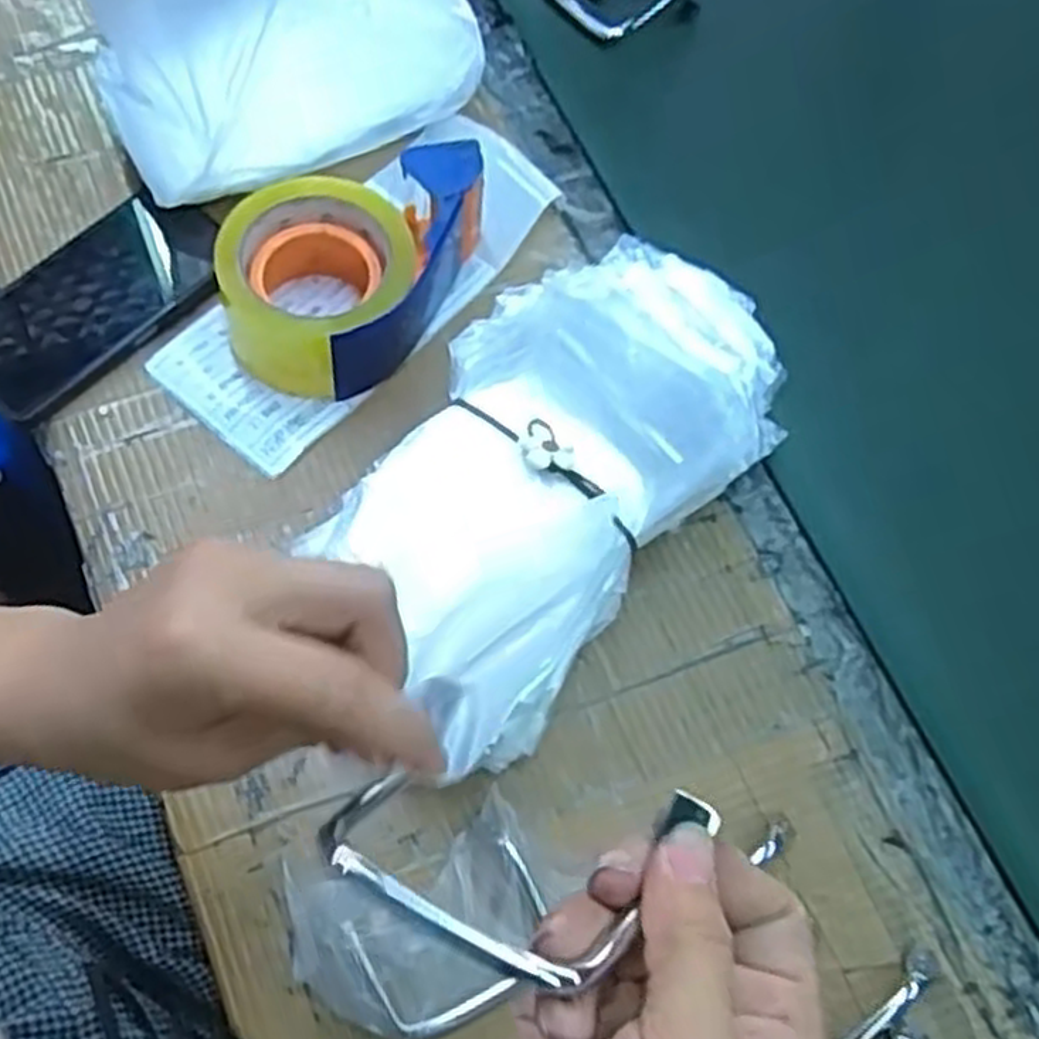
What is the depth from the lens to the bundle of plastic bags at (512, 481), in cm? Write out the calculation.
Edge pixels: (742, 292), (414, 701)
True size across the view ≈ 25.5 cm
Size in the image = sqrt((742 - 414)^2 + (701 - 292)^2) = 524 px
Focal length ≈ 1020 px
Distance = focal length * true size / size in the image = 1020 * 25.5 / 524 = 49.6 cm
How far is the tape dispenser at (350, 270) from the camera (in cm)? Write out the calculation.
Edge pixels: (213, 252), (474, 252)
True size across the view ≈ 14.2 cm
Size in the image = 474 - 213 = 261 px
Distance = focal length * true size / size in the image = 1020 * 14.2 / 261 = 55.5 cm
